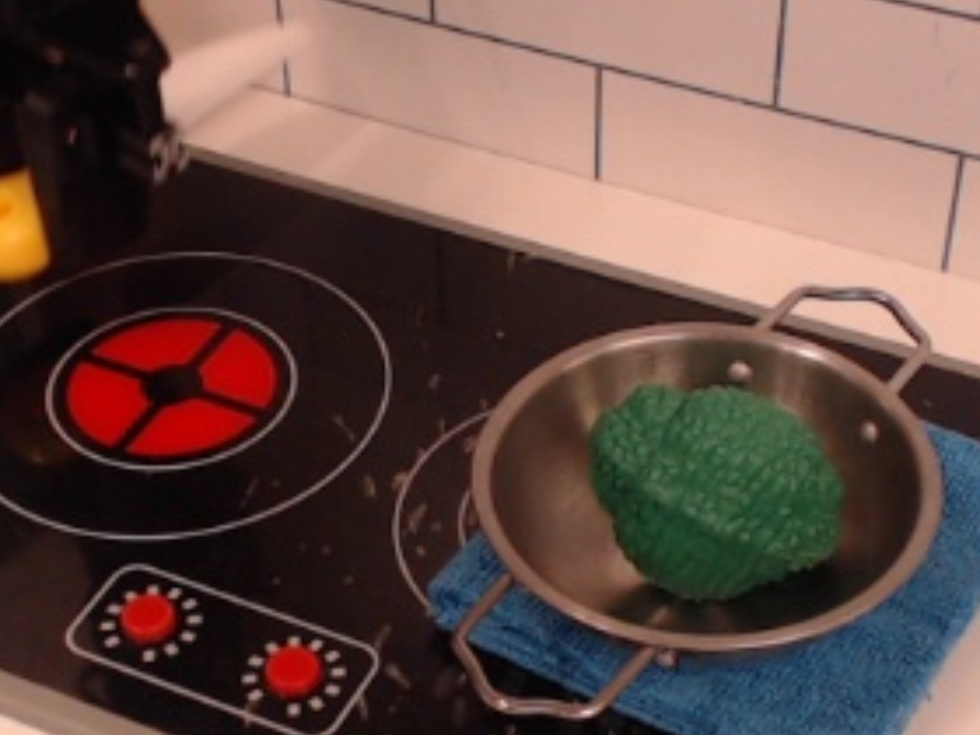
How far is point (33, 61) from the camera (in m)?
0.505
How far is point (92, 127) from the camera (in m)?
0.492
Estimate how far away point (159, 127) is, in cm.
48.0
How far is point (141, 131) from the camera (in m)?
0.479
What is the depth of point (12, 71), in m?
0.504
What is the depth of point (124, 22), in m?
0.480
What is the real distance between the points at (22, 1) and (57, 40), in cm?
1.5
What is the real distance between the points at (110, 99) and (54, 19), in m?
0.021
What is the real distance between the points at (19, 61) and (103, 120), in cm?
3.5
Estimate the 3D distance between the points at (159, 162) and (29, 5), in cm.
4.6
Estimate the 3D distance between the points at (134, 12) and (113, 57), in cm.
2.1
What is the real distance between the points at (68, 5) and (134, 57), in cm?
3.2
